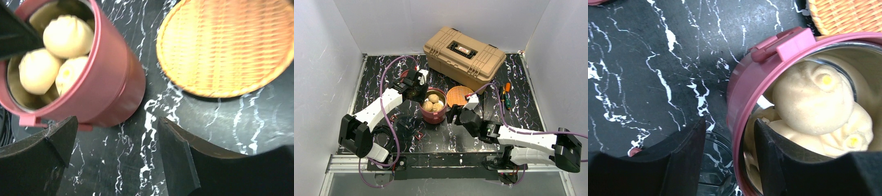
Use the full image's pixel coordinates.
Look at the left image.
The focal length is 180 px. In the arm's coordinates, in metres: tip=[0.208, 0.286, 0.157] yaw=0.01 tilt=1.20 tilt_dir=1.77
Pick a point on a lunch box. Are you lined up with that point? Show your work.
Lunch box: pixel (115, 81)
Where the gripper would land if it went straight down: (159, 134)
Error right in the picture: about -0.016 m
Error up in the picture: about 0.047 m
Picture right, in the arm's axes = (cos(yaw), sin(yaw)) = (cos(0.01), sin(0.01)) = (1.000, 0.010)
Picture up, in the arm's axes = (-sin(yaw), cos(yaw)) = (-0.010, 1.000)
Move = error right * picture right + error up * picture up = -0.016 * (1.000, 0.010) + 0.047 * (-0.010, 1.000) = (-0.016, 0.047) m
Goal = tip + move = (0.208, 0.286) + (-0.016, 0.047) = (0.192, 0.333) m
Length of the move = sqrt((-0.016)^2 + 0.047^2) = 0.050 m
Lined up (within 0.02 m)? 0.050 >= 0.02, so no
